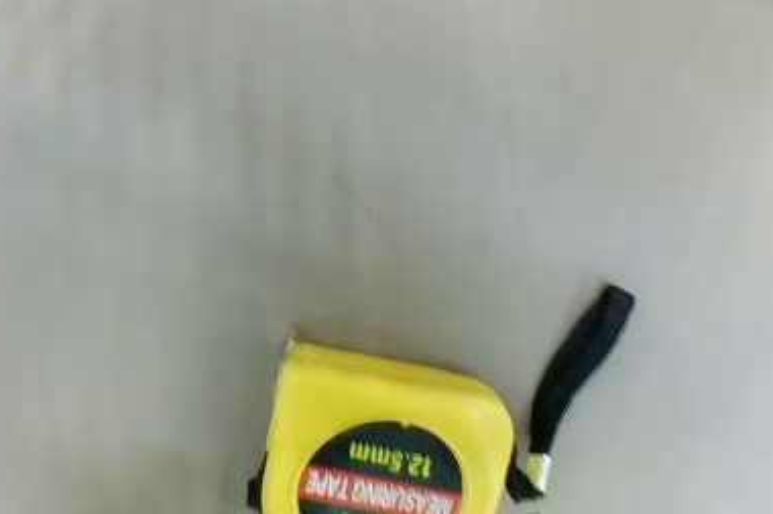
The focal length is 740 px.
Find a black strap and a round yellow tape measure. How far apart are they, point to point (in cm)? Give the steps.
Black strap: at (601, 328), depth ≈ 18.0 cm
Round yellow tape measure: at (387, 452), depth ≈ 16.7 cm
Difference across the image ≈ 6.2 cm
Depth difference = 18.0 - 16.7 = 1.3 cm
Distance = √(difference across the image² + depth difference²) = √(6.2² + 1.3²) = 6.3 cm
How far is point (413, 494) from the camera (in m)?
0.17
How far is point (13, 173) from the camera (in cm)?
16.4
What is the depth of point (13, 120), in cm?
16.1
